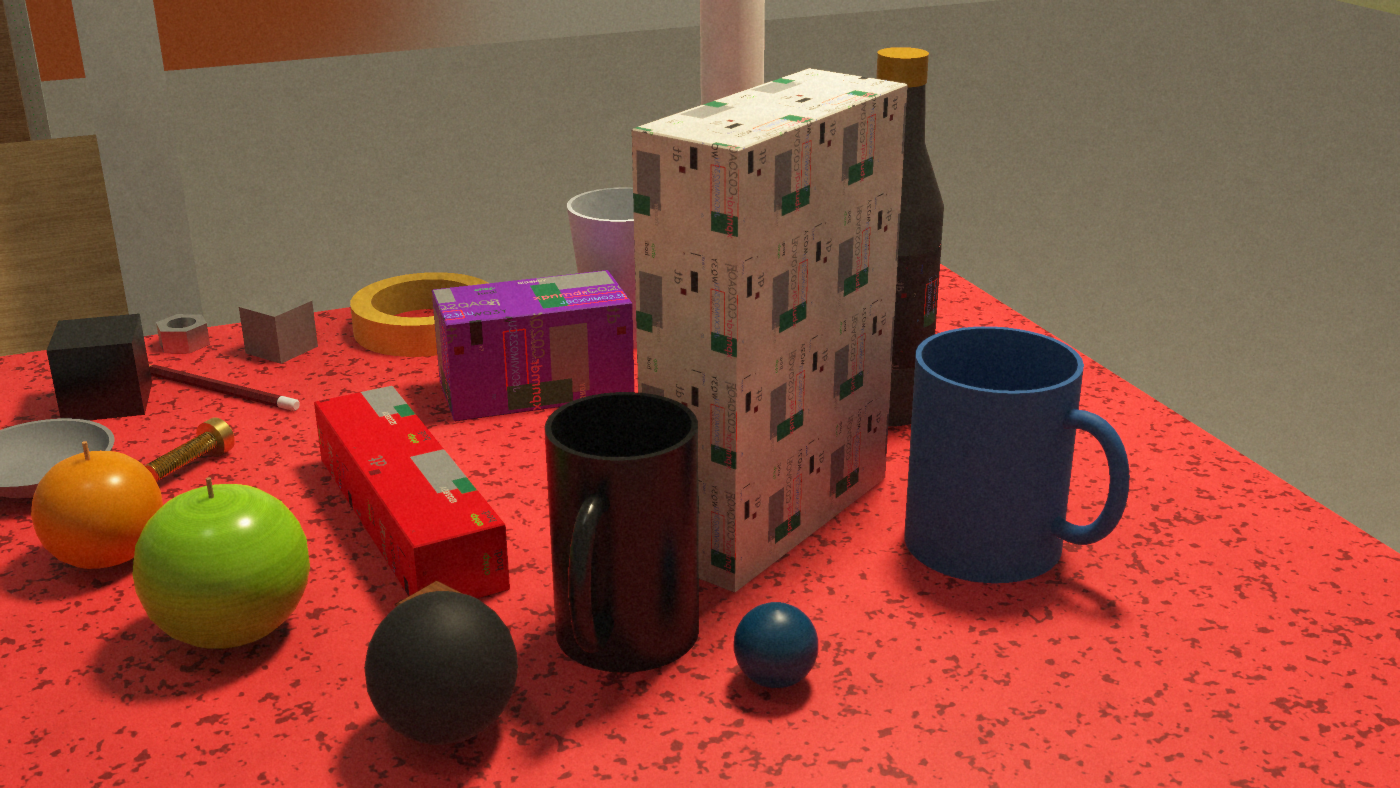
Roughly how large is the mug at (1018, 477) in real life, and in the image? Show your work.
True size: about 13.5 cm
Opposite edges: (1012, 581), (1028, 331)
Size in the image = sqrt((1028 - 1012)^2 + (581 - 331)^2) = 251 px
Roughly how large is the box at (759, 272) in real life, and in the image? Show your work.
True size: about 26.3 cm
Opposite edges: (742, 586), (771, 81)
Size in the image = sqrt((771 - 742)^2 + (586 - 81)^2) = 506 px
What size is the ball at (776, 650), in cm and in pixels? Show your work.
True size: about 3.8 cm
Opposite edges: (776, 602), (776, 687)
Size in the image = 687 - 602 = 85 px
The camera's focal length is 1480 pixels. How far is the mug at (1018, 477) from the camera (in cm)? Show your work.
Depth = focal length * true size / size in the image = 1480 * 13.5 / 251 = 79.6 cm
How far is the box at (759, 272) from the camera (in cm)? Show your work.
Depth = focal length * true size / size in the image = 1480 * 26.3 / 506 = 76.9 cm
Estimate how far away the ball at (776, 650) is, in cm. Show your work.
Depth = focal length * true size / size in the image = 1480 * 3.8 / 85 = 66.2 cm
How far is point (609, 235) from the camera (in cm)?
100.7
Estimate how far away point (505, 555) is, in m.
0.759
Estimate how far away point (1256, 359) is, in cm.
280.1
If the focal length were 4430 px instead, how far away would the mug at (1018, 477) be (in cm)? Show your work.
Depth = focal length * true size / size in the image = 4430 * 13.5 / 251 = 238.3 cm
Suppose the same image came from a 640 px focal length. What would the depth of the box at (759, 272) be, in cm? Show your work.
Depth = focal length * true size / size in the image = 640 * 26.3 / 506 = 33.3 cm
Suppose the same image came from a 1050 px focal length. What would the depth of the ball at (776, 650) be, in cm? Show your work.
Depth = focal length * true size / size in the image = 1050 * 3.8 / 85 = 46.9 cm
